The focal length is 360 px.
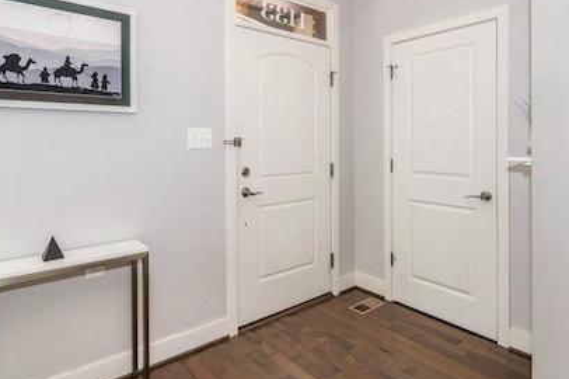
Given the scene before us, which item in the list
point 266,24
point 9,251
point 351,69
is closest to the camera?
point 9,251

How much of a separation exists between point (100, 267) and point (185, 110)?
1.00 meters

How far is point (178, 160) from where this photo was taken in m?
2.21

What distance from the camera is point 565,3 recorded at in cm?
134

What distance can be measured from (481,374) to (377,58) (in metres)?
2.30

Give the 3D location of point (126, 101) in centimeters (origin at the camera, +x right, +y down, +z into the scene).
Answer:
(-88, -49, 193)

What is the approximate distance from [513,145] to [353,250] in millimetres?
1587

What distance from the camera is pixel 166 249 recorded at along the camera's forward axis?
2209 mm

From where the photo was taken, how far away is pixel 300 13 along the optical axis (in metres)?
2.76

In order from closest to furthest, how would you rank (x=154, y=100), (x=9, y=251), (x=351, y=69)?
1. (x=9, y=251)
2. (x=154, y=100)
3. (x=351, y=69)

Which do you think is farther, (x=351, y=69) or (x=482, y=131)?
(x=351, y=69)

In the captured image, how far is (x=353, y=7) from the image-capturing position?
3081 millimetres

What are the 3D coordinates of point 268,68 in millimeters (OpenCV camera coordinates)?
(-122, -908, 2564)

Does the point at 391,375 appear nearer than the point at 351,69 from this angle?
Yes

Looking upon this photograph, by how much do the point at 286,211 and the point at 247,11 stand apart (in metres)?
1.51

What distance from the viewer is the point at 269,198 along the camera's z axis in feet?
8.88

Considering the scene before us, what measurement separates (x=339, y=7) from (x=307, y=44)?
1.79ft

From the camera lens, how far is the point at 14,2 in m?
1.56

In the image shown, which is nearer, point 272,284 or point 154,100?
point 154,100

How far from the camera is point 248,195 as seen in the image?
2.58 metres

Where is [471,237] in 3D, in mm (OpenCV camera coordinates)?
(1308, 319, 2599)

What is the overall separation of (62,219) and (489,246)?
261 centimetres

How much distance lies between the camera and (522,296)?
2.38 meters
